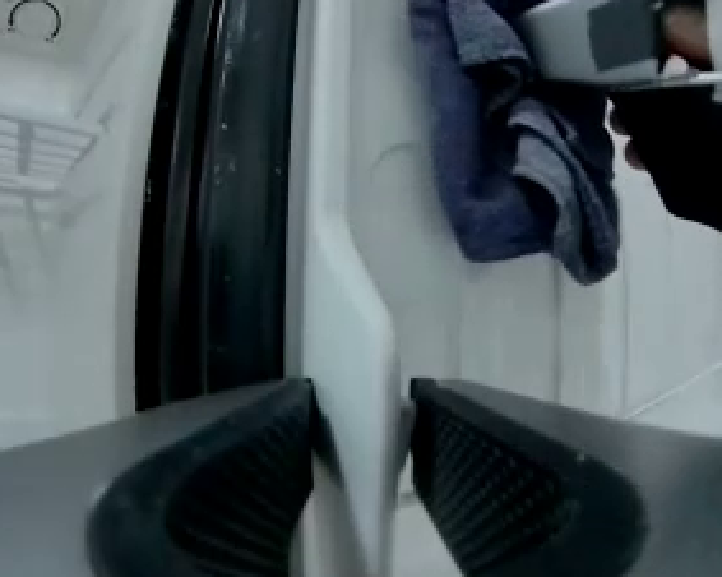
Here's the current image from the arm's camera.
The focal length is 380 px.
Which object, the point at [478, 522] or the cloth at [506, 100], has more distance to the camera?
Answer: Between the point at [478, 522] and the cloth at [506, 100], the greater distance from the camera belongs to the cloth at [506, 100].
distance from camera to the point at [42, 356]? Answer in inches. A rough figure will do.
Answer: The estimated depth of the point at [42, 356] from the camera is 10 in.
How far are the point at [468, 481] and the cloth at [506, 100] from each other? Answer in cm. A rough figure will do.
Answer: As the crow flies, the point at [468, 481] to the cloth at [506, 100] is 11 cm.
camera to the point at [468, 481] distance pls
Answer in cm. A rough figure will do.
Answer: Measured from the camera, the point at [468, 481] is 9 cm away.
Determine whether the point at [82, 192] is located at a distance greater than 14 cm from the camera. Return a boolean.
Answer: True
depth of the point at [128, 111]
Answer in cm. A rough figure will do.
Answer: The distance between the lens and the point at [128, 111] is 13 cm.
